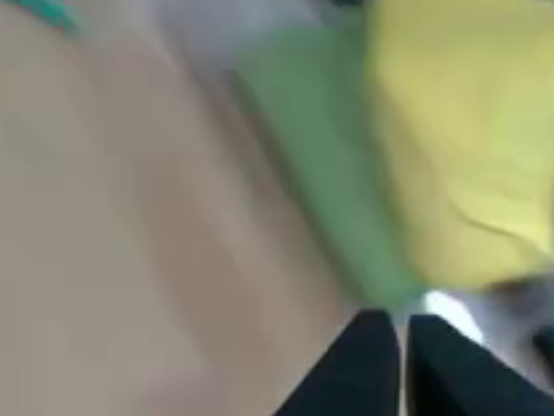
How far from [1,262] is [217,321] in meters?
0.092

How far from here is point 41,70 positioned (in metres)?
0.371

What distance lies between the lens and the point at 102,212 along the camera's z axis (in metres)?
0.349

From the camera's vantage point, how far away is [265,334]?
370 mm

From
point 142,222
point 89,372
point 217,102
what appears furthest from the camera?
point 217,102

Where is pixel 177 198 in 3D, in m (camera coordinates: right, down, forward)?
(-0.043, -0.004, 0.381)

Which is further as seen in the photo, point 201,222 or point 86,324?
point 201,222

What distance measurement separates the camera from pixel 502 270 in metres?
0.387

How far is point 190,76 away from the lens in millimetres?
439

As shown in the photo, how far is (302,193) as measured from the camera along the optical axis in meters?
0.441

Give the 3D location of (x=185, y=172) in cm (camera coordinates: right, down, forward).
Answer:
(-4.1, -1.6, 39.6)

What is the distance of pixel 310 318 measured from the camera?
394mm

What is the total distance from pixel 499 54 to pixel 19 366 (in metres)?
0.234

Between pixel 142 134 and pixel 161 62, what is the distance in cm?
5.4

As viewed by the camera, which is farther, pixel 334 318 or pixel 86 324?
pixel 334 318

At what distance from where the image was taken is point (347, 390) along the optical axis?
0.080m

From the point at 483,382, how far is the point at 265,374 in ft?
0.923

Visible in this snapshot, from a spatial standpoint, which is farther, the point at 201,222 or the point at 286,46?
the point at 286,46

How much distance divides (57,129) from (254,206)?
101mm

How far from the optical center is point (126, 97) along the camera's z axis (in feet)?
1.305

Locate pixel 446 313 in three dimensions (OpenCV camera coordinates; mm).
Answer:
(91, 56, 459)

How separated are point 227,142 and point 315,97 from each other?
0.053 metres

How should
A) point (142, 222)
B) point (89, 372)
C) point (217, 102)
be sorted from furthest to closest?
point (217, 102), point (142, 222), point (89, 372)
